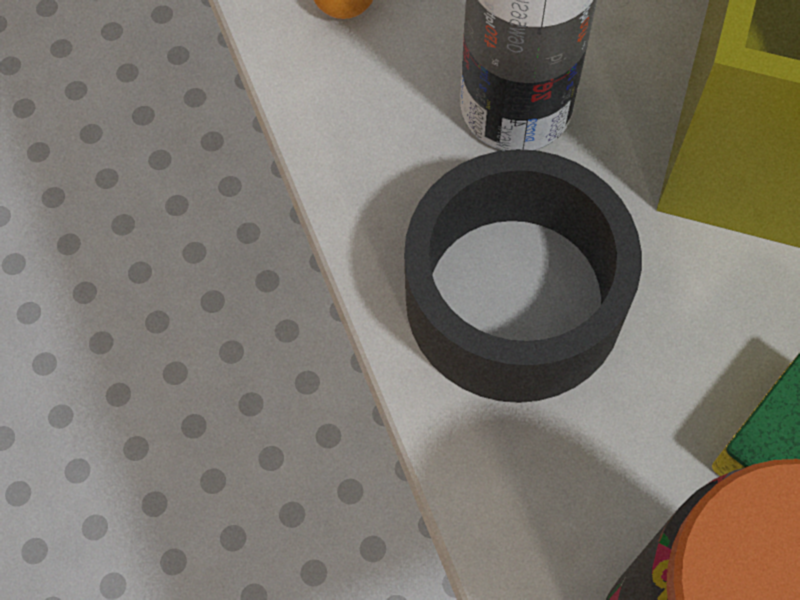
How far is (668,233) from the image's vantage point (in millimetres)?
553

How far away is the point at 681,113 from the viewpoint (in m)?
0.570

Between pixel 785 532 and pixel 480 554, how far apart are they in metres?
0.173

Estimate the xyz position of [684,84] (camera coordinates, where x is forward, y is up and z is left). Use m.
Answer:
(0.583, 0.102, -0.135)

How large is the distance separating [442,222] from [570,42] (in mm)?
90

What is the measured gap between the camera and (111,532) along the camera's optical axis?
1.145 m

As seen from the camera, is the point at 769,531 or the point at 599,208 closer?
the point at 769,531

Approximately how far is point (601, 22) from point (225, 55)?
0.813 metres

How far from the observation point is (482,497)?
508mm

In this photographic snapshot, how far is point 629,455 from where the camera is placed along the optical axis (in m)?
0.514

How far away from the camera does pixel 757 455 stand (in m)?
0.479

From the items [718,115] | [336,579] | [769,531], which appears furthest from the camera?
[336,579]

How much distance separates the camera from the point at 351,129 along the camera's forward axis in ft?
1.891

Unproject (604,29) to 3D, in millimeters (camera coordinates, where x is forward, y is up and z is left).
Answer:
(595, 131, -99)

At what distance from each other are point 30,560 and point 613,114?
2.576ft

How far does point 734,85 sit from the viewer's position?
0.455 metres

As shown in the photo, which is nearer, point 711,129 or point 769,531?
point 769,531

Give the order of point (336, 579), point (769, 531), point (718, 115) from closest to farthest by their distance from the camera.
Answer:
point (769, 531) < point (718, 115) < point (336, 579)

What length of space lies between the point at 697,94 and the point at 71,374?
0.854 meters

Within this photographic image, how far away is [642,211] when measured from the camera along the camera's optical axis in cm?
55.7

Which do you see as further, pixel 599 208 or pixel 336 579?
pixel 336 579

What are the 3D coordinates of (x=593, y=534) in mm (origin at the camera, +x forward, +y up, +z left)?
(501, -96, -79)

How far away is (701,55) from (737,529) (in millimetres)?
258
